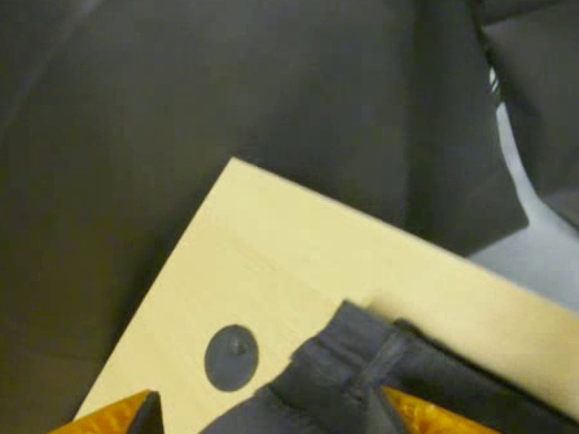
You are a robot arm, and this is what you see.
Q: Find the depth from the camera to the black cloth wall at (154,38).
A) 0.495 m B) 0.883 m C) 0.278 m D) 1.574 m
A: C
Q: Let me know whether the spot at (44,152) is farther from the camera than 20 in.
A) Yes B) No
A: B
